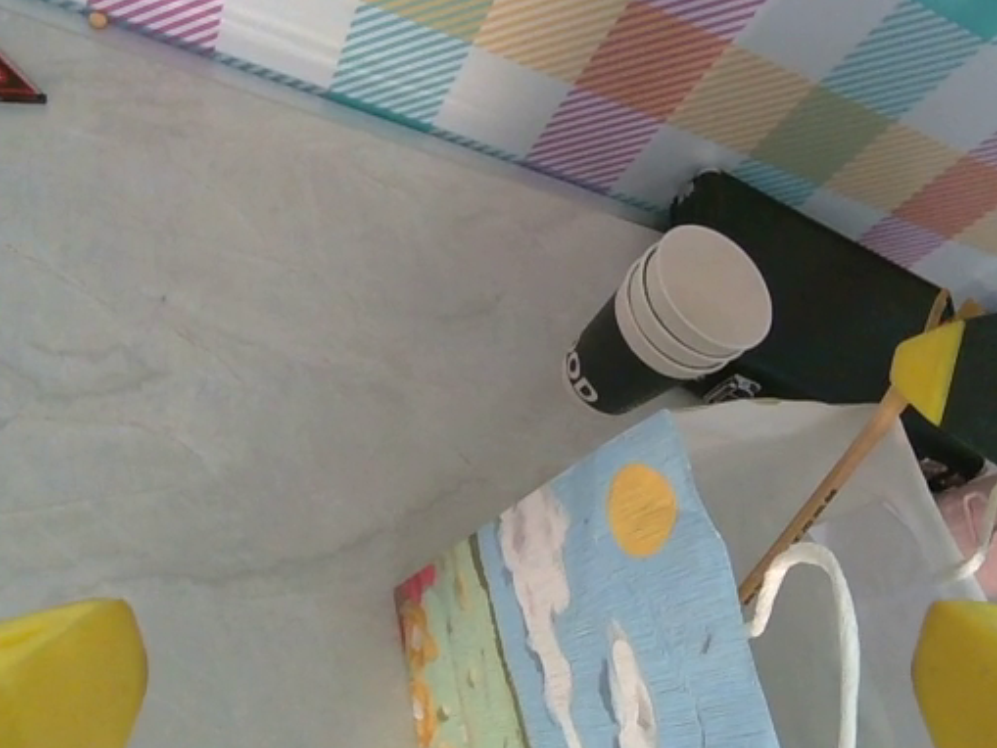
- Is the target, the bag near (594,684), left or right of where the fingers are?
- Right.
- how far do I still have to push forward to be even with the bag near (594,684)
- Around 4.7 in.
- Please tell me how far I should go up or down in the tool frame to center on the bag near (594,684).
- 5.8 in down.
